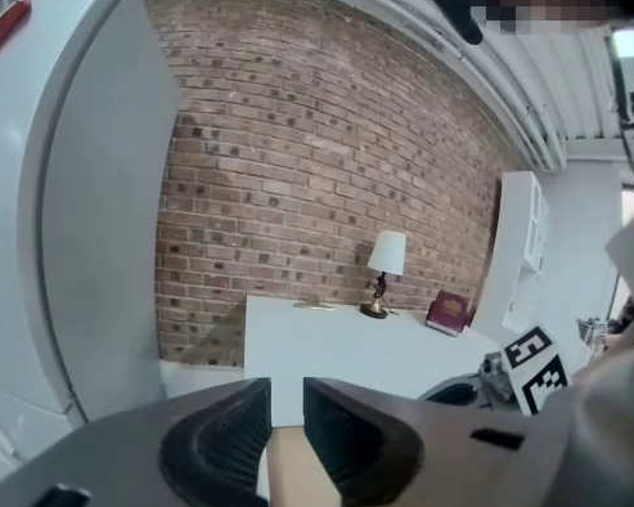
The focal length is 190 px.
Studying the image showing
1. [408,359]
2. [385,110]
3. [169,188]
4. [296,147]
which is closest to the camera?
[408,359]

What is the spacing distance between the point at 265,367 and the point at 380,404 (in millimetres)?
375

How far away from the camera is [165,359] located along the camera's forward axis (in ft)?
2.14

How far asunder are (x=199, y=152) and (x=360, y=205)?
716 mm

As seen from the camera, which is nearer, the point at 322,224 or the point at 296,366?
the point at 296,366

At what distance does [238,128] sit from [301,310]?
774 mm

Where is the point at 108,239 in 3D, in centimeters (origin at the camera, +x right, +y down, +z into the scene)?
(-45.8, -4.8, 28.5)

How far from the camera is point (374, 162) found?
0.90 meters

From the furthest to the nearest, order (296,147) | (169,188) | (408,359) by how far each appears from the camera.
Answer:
(296,147) → (169,188) → (408,359)

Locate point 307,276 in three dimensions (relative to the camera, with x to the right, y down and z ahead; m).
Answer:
(-0.039, 0.100, 0.856)

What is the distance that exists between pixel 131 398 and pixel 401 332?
1.00 m

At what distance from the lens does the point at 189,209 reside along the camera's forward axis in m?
0.64

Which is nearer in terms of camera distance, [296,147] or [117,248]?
[117,248]

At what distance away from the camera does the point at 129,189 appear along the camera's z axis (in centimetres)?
34.7

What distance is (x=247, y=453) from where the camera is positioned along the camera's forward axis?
59 mm

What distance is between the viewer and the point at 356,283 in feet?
3.13

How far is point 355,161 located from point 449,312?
2.682 ft

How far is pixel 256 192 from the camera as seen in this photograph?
0.73 meters

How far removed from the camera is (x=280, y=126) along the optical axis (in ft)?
2.40

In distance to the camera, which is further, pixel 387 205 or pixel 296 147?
pixel 387 205

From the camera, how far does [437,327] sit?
80.9cm

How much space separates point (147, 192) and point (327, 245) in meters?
0.71

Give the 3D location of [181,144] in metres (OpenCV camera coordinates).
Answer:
(-0.500, -0.445, 0.600)
